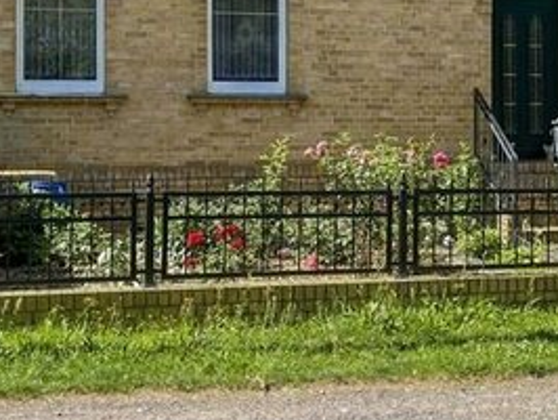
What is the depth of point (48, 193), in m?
13.38
